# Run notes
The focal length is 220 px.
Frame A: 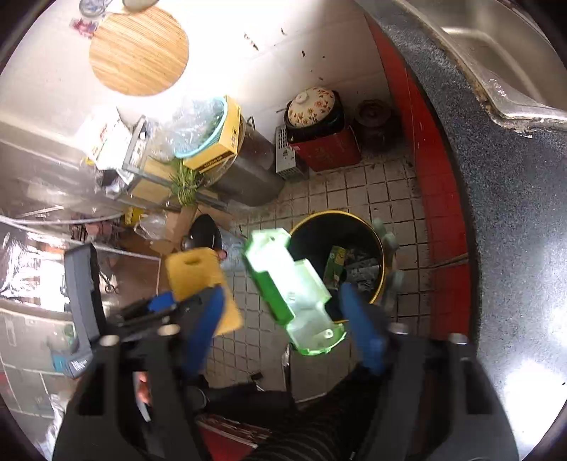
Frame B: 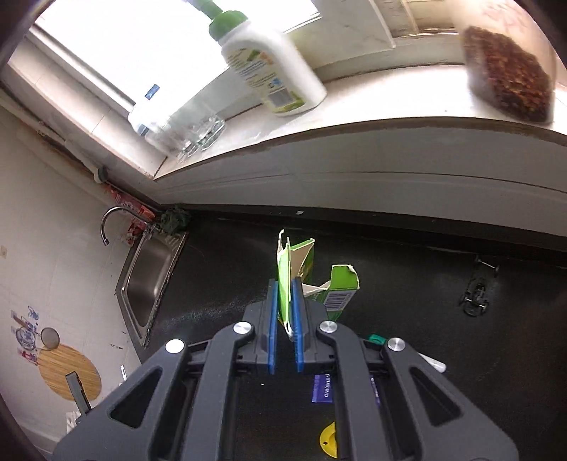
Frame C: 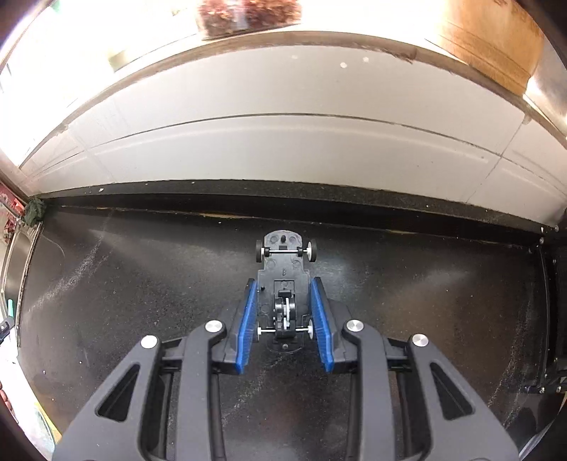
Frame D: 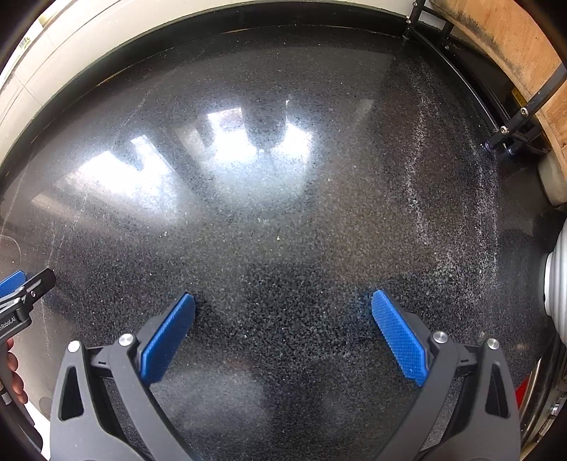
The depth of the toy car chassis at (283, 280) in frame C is one hundred twenty-two millimetres.
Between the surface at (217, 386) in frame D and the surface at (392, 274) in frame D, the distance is one hundred thirty-eight millimetres.
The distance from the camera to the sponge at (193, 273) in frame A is two hundred thirty-two millimetres.
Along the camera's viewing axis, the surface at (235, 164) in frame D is one hundred forty-five millimetres out.
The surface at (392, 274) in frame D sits one hundred twenty-nine millimetres from the camera.
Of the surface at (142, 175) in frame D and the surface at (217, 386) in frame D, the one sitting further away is the surface at (142, 175) in frame D.
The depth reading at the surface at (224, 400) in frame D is one hundred ten millimetres.
